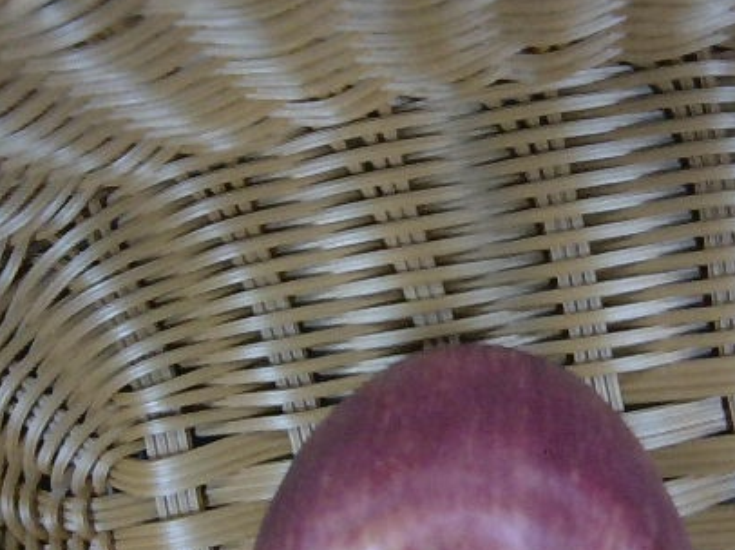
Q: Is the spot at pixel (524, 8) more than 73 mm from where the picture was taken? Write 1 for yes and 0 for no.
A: 1
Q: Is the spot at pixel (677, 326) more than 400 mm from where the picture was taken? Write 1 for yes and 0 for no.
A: 0
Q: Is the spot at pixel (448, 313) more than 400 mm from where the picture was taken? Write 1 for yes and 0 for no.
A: 0
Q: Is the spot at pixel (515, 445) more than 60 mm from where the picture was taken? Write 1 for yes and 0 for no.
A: 1
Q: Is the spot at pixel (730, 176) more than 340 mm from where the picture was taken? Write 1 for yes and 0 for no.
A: 0
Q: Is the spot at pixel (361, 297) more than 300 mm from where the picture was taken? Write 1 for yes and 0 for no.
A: 0
